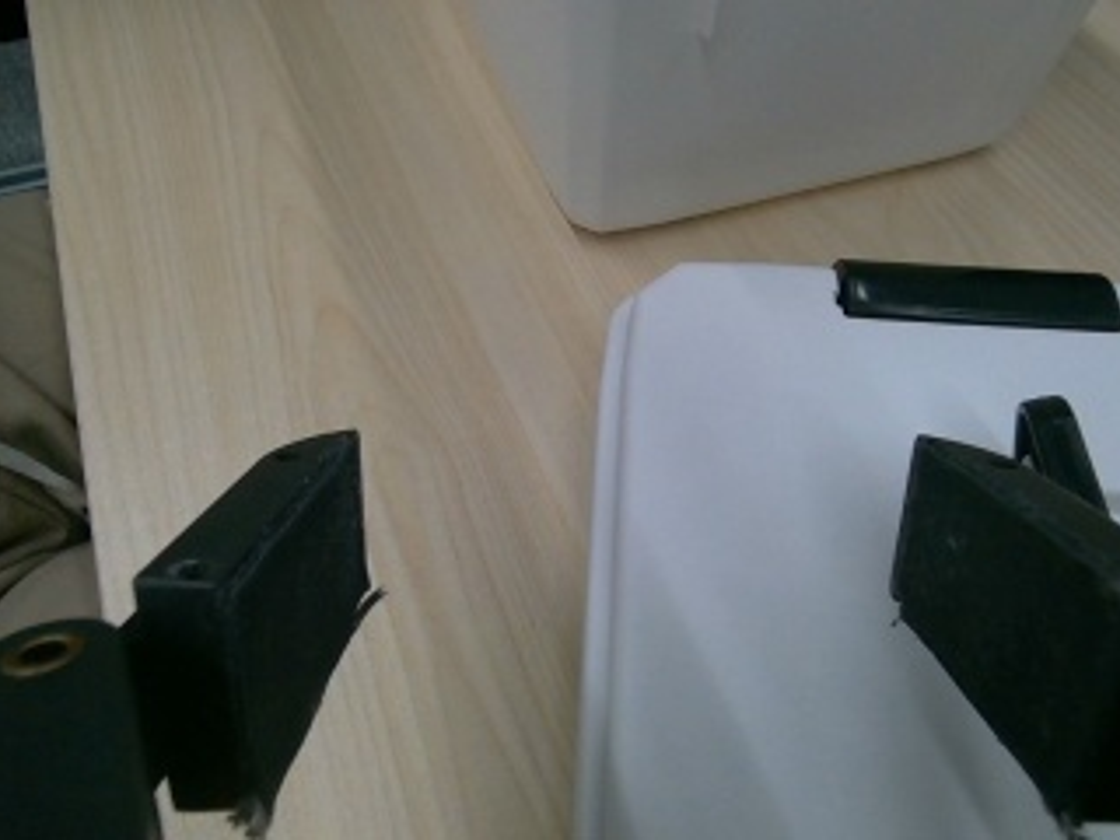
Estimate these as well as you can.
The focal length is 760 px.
Measured end to end, the black latch is approximately 2.7 inches.
The distance from the camera to the black latch comes out to 7.2 inches.
